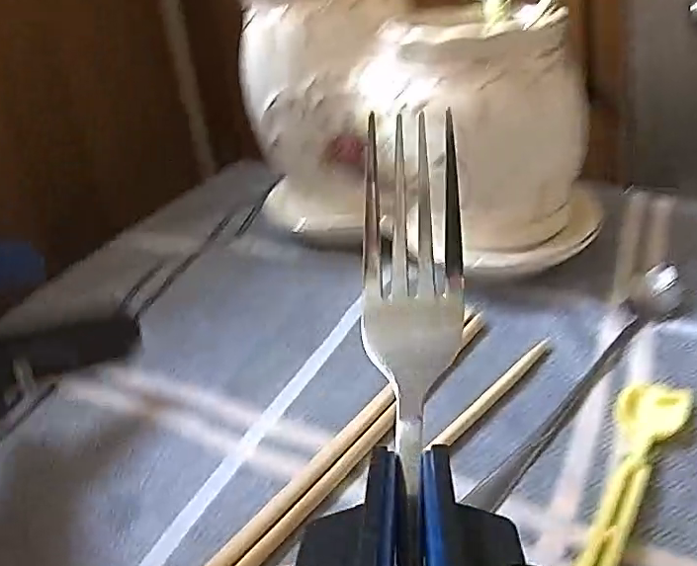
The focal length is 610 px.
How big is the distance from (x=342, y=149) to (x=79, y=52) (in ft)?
1.28

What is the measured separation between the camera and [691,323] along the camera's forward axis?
227mm

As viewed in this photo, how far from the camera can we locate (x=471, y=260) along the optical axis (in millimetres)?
257

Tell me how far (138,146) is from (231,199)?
25.8 cm

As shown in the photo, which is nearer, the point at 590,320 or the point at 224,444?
the point at 224,444

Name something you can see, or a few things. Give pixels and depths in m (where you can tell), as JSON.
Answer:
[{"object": "white ceramic utensil holder", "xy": [411, 98]}, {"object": "steel fork", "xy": [411, 305], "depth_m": 0.131}, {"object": "yellow plastic utensil", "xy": [629, 473], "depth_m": 0.165}, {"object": "steel spoon", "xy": [609, 355], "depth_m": 0.221}]

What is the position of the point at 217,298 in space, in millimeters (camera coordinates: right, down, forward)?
(-67, 8, 309)

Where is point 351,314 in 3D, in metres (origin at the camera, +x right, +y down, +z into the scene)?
(0.001, 0.014, 0.278)

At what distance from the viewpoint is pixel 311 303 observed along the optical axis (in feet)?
0.95

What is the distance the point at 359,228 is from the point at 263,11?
0.389 ft

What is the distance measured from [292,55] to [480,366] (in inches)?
6.38

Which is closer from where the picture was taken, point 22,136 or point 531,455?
point 531,455

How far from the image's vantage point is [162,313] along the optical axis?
0.31 meters

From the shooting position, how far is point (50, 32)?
1.598ft

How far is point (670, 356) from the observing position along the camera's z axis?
0.702 feet

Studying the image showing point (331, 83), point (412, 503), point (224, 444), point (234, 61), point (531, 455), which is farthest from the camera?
point (234, 61)

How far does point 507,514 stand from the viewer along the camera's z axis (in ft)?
0.56

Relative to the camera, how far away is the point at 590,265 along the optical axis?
10.92 inches
